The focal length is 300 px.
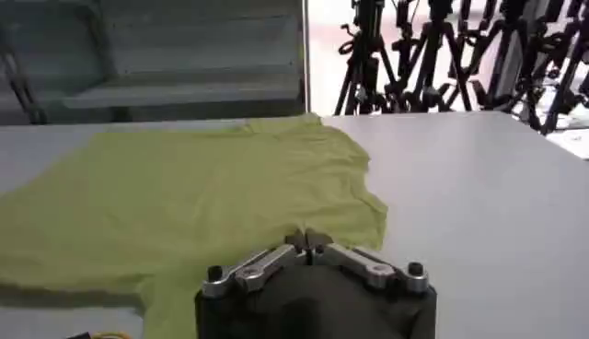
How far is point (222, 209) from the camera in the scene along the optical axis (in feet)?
1.17

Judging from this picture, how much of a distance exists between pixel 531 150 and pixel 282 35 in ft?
3.59

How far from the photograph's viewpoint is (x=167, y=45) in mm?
1331

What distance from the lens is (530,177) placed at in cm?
39.9

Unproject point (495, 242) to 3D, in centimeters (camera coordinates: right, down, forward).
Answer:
(20.0, 7.0, 29.9)

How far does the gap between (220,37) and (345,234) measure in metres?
1.26

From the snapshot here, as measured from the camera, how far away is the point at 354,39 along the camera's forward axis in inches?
45.10

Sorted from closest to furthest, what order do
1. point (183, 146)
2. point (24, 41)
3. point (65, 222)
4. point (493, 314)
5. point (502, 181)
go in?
point (493, 314) → point (65, 222) → point (502, 181) → point (183, 146) → point (24, 41)

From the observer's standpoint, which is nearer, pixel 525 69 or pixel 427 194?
pixel 427 194

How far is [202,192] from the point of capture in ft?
1.27

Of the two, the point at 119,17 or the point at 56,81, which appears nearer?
the point at 56,81

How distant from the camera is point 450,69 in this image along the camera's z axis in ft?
4.20

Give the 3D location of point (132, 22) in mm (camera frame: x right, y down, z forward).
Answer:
(-718, -656, 1292)

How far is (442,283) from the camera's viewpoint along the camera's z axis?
0.856 feet

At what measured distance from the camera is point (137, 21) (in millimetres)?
1289

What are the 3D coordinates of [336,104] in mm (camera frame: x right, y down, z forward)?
(194, -338, 1476)

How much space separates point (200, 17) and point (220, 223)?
1.23m

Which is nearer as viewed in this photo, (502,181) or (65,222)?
(65,222)

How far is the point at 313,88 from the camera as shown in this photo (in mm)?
1452

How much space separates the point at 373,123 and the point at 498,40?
40.40 inches

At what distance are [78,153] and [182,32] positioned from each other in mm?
991

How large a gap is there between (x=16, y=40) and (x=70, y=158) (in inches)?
31.65

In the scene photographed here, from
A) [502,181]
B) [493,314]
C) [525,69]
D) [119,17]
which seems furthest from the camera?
[119,17]
